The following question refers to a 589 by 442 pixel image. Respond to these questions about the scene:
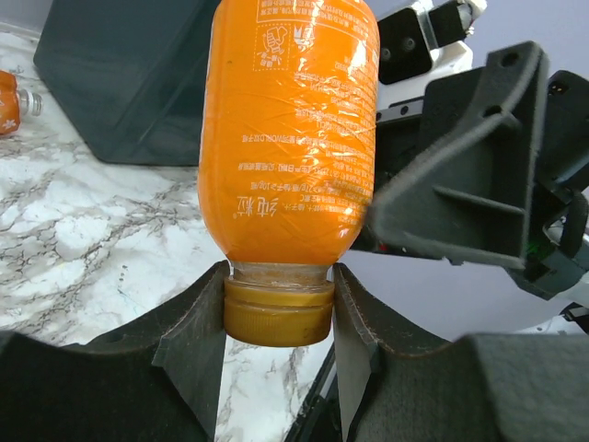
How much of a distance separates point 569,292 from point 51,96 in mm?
672

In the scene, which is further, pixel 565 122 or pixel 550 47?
pixel 550 47

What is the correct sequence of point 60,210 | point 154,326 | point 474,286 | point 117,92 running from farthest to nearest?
point 474,286 → point 117,92 → point 60,210 → point 154,326

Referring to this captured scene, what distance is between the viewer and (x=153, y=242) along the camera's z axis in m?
0.476

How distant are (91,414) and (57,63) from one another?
59.8 centimetres

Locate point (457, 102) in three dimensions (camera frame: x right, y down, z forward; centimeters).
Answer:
(8.3, -6.4, 18.7)

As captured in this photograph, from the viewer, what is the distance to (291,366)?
508 mm

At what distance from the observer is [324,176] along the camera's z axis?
0.110m

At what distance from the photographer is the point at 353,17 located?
11.6 centimetres

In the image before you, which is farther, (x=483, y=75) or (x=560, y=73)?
(x=560, y=73)

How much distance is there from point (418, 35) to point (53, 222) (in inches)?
15.59

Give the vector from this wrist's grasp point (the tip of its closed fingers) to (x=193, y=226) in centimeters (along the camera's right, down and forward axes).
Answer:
(-15.4, -1.8, 41.0)

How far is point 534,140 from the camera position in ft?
0.508

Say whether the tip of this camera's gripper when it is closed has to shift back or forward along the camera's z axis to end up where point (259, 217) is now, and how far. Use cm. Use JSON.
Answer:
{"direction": "back", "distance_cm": 4.0}

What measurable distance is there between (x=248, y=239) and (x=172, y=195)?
0.496 m

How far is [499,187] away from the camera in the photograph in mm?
159

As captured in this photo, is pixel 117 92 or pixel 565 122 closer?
pixel 565 122

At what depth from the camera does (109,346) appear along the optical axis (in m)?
0.065

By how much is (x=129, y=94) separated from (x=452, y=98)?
0.400m

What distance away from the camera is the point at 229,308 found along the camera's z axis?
0.119 meters

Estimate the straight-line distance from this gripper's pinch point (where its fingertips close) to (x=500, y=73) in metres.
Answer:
0.132

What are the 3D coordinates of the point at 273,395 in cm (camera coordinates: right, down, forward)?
(-3.0, 21.3, 45.0)

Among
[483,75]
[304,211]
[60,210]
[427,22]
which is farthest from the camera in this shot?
[60,210]

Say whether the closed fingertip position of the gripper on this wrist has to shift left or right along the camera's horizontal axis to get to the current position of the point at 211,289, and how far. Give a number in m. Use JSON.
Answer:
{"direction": "left", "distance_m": 0.020}

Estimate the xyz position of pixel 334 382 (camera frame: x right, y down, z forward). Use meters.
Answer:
(0.055, 0.235, 0.539)

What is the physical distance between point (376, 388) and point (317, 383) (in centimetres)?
50.1

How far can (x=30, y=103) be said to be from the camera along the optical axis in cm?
42.2
